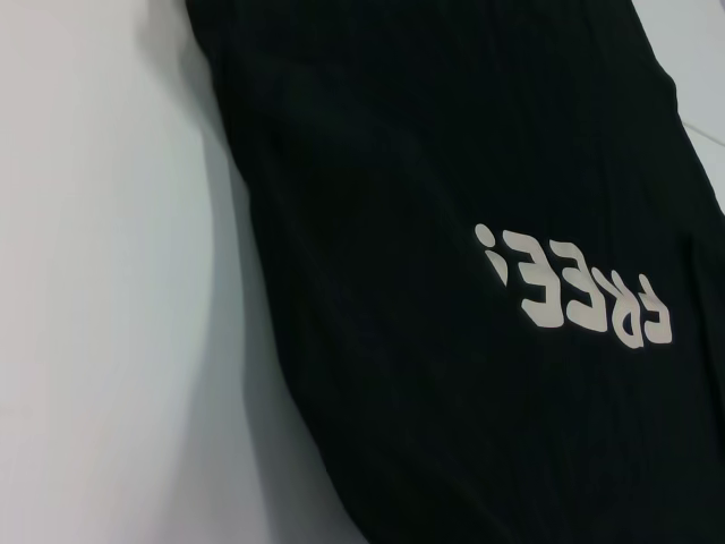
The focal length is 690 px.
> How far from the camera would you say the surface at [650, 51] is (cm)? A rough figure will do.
63 cm
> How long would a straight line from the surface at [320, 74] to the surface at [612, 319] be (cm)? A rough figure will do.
21 cm
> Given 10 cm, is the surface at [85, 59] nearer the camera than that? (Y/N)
N
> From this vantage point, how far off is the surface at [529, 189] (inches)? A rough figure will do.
15 in
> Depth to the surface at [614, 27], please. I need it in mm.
593 mm
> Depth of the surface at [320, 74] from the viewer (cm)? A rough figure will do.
30 cm
